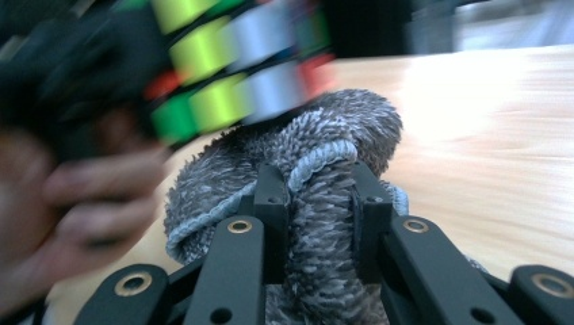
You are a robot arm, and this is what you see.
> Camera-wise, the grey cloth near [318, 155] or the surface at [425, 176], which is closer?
The grey cloth near [318, 155]
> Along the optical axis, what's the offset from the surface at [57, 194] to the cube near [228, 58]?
-55 millimeters
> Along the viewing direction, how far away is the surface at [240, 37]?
93 millimeters
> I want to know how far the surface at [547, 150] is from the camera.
233 millimeters
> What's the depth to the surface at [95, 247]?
174 millimeters
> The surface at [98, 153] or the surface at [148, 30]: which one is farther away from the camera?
The surface at [98, 153]
